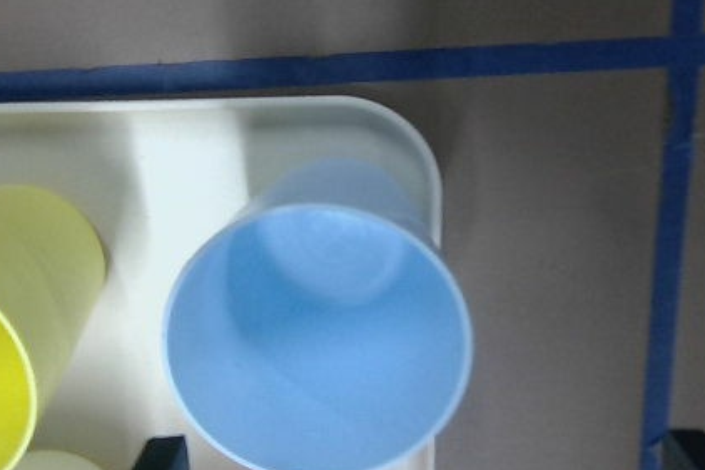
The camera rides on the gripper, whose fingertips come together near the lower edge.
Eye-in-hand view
Prompt: Relative to the gripper, is the light-blue IKEA cup at pixel (316, 328) on the left? True or false?
Response: true

Prompt: How far in the gripper's pointing direction does the light-blue IKEA cup at pixel (316, 328) lie beyond the fingertips? Use centimeters. Use a full sentence.
Response: The along-axis distance from the fingertips to the light-blue IKEA cup at pixel (316, 328) works out to 9.6 centimeters.

